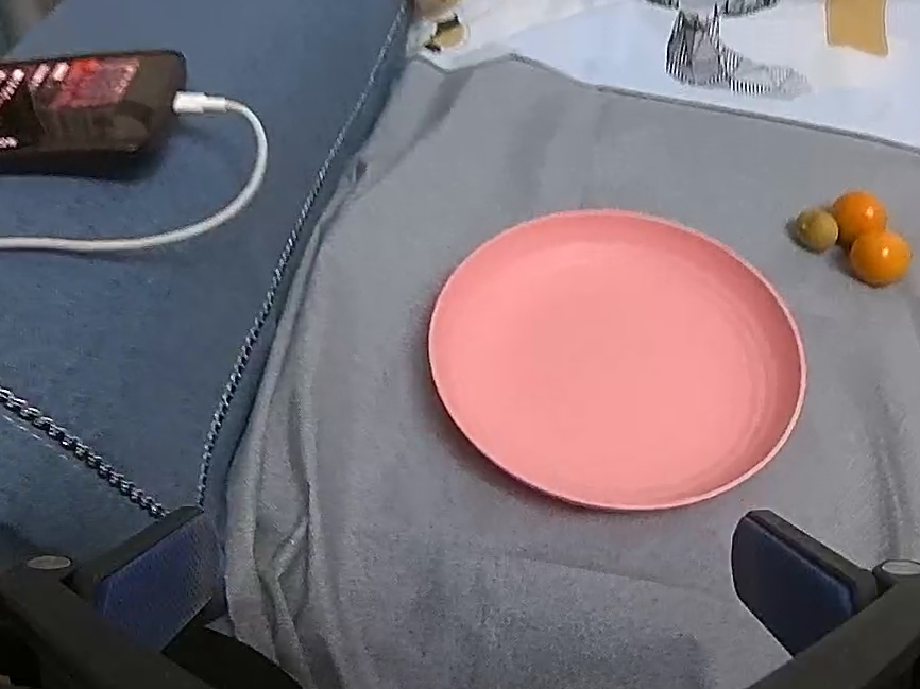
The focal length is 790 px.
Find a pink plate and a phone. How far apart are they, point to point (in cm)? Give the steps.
Pink plate: pixel (610, 356), depth ≈ 42.7 cm
Phone: pixel (79, 116), depth ≈ 30.6 cm
Difference in the image plane ≈ 26.9 cm
Depth difference = 42.7 − 30.6 = 12.1 cm
Distance = √(difference in the image plane² + depth difference²) = √(26.9² + 12.1²) = 29.5 cm
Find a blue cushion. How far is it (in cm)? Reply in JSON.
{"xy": [9, 409], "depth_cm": 24.2}
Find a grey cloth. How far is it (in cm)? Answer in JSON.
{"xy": [404, 576], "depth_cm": 34.7}
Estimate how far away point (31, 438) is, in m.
0.244
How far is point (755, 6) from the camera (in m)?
0.656
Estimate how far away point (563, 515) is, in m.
0.368
